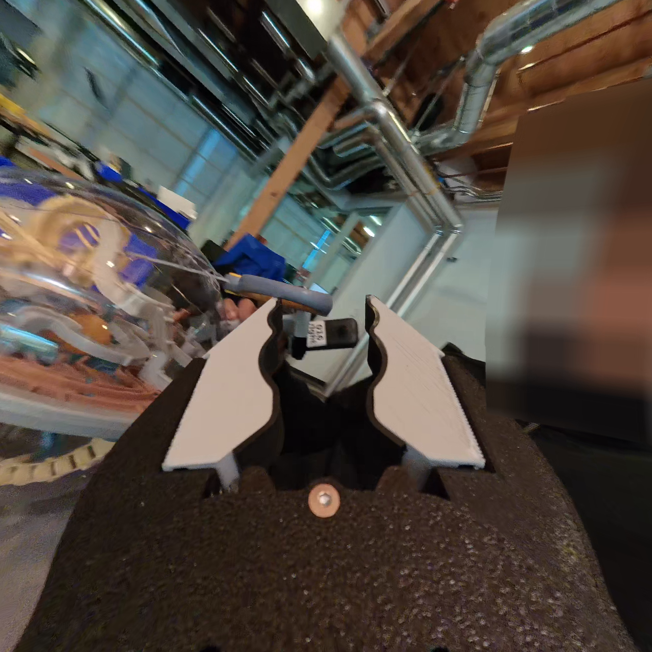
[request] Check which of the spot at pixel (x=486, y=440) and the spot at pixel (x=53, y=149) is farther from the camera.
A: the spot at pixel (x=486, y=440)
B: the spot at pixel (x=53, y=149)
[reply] B: the spot at pixel (x=53, y=149)
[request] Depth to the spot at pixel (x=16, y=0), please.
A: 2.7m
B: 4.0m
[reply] B: 4.0m
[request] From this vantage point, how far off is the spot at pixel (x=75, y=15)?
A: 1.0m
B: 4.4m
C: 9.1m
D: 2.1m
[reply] B: 4.4m
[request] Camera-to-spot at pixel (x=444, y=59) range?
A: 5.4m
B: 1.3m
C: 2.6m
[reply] C: 2.6m
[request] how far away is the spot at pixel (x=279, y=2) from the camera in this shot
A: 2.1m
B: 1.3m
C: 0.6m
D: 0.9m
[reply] A: 2.1m
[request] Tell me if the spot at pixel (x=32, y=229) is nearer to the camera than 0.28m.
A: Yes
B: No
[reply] A: Yes
